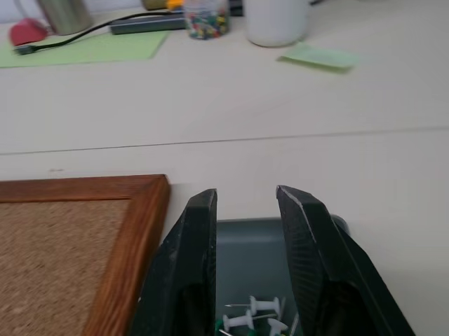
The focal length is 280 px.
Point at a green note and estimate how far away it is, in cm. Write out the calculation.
Pixel: (303, 52)
Edges: (289, 50), (356, 62)
Span in pixels = sqrt((356 - 289)^2 + (62 - 50)^2) = 68 px
Real span: about 7.5 cm
Depth = focal length * real span / span in pixels = 280 * 7.5 / 68 = 30.9 cm
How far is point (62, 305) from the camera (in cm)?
13.0
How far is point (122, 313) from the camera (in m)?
0.123
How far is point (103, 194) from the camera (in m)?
0.174
